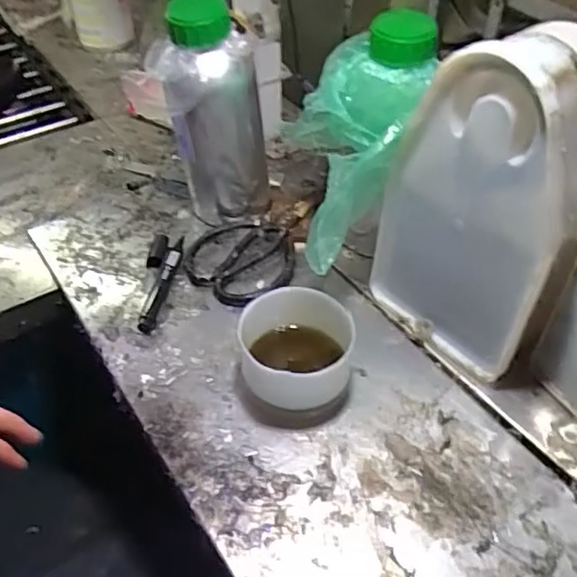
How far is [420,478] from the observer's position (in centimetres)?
46.1

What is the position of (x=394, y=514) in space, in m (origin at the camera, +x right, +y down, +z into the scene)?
(0.076, 0.161, 0.441)

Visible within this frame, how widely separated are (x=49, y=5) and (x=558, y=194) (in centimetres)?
113.2

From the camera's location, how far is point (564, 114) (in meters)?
0.38

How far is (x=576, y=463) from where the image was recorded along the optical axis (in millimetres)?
475

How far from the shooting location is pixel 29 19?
1169mm

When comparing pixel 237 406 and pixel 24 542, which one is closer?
pixel 237 406

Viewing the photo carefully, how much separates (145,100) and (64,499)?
16.84 inches

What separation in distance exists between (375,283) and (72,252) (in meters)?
0.32

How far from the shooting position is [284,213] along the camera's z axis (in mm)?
660

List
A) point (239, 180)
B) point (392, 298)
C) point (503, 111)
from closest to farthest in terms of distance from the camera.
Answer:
point (503, 111) → point (392, 298) → point (239, 180)

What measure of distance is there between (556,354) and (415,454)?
142 mm

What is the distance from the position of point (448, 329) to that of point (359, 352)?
3.32 inches

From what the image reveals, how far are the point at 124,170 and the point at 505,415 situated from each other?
0.53m

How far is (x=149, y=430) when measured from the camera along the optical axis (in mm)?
491

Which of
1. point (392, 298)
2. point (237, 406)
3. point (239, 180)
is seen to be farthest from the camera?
point (239, 180)

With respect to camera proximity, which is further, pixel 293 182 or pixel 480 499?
pixel 293 182

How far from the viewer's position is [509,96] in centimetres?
41.8

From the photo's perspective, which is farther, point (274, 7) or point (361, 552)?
point (274, 7)

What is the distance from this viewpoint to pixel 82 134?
0.83 m

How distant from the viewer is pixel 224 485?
45.7 centimetres

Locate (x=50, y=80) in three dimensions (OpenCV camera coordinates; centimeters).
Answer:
(-41.4, -36.1, 107.0)

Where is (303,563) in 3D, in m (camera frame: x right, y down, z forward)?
(0.010, 0.186, 0.417)
